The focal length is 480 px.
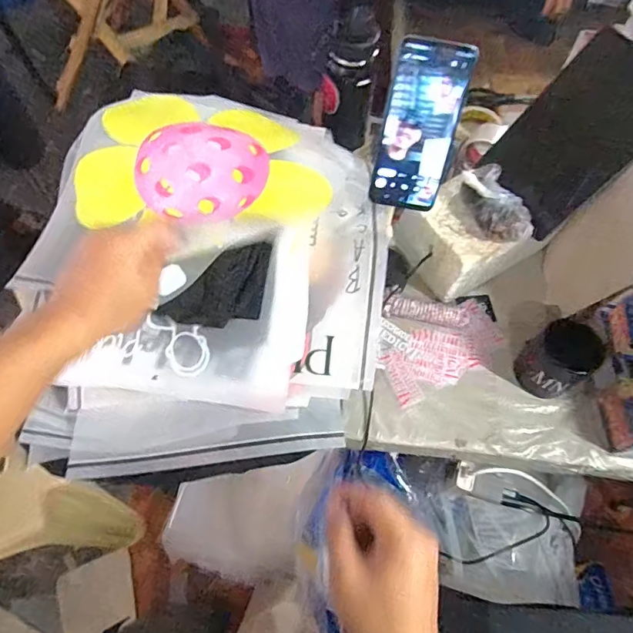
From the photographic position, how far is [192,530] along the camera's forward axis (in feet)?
4.293

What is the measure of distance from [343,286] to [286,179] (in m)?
0.136

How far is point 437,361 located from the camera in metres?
0.722

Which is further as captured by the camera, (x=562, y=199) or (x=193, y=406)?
(x=562, y=199)

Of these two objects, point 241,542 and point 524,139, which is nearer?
point 524,139

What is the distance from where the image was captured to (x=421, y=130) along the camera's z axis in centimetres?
51.0

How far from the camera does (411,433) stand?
665 millimetres

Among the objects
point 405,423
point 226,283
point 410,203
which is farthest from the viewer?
point 405,423

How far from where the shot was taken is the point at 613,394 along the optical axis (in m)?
0.670

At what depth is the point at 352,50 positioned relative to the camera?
2.269ft

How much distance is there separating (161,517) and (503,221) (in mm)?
1143

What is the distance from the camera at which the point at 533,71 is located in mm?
1168

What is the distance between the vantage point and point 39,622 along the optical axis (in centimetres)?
120.7

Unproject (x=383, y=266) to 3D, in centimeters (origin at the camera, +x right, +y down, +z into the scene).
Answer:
(7.6, -5.7, 54.9)

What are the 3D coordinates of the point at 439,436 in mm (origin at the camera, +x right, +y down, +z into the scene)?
(169, 165, 665)

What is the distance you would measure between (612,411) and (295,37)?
3.647 feet

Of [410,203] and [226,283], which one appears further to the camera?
[410,203]

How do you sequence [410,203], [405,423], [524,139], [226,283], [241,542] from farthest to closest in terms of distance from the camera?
[241,542]
[524,139]
[405,423]
[410,203]
[226,283]

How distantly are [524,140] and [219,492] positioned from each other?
1140 millimetres

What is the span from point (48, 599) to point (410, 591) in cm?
127.8

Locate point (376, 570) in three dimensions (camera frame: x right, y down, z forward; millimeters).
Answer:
(42, 177, 336)

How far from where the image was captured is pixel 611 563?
1.351 m

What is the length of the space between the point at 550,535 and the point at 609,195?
53.7cm
